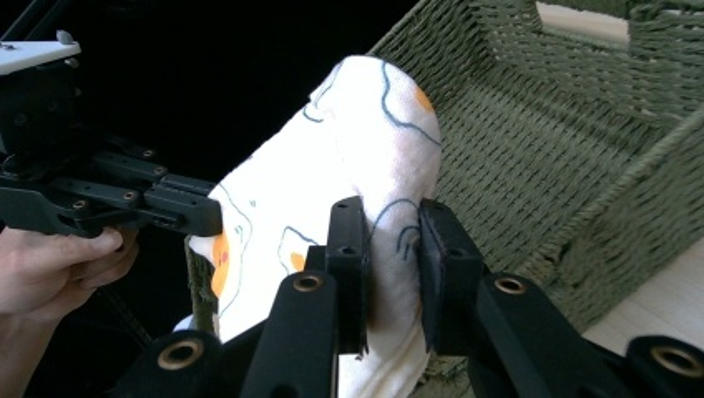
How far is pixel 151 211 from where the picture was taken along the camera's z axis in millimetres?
198

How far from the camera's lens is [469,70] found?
39.2 cm

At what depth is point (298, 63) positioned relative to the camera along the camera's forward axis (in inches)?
26.84

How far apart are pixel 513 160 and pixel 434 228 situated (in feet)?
0.90

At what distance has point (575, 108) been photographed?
1.042ft

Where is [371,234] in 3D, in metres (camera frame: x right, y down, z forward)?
(0.005, 0.010, 0.096)

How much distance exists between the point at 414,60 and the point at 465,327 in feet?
1.06

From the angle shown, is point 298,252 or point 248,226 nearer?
point 298,252

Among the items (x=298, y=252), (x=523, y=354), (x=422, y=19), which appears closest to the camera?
(x=523, y=354)

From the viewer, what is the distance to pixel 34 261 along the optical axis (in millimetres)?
208

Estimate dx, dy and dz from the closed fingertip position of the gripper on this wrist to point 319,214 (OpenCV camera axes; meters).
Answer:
(-0.021, 0.000, 0.026)

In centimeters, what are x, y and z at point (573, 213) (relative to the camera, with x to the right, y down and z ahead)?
(17.0, 1.1, 27.4)

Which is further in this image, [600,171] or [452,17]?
[452,17]

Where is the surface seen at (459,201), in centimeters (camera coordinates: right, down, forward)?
(10.1, 0.3, 33.9)

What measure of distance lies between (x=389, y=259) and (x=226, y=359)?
0.05 meters

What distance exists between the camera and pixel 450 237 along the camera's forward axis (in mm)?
82

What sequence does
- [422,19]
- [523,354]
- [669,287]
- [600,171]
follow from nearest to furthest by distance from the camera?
[523,354]
[669,287]
[600,171]
[422,19]

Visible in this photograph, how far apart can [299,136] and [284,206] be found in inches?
1.34

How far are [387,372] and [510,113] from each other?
0.33m

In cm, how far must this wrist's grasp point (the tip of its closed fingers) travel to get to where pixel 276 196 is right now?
7.1

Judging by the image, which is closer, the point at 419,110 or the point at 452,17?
the point at 419,110

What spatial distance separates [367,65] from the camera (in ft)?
0.46

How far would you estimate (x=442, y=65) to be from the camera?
373mm

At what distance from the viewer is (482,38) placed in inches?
14.79

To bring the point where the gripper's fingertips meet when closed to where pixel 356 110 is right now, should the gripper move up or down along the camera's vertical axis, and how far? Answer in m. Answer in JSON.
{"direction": "up", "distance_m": 0.039}

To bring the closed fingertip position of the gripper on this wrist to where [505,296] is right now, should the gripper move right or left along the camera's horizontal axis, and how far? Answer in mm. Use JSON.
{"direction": "right", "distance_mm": 19}
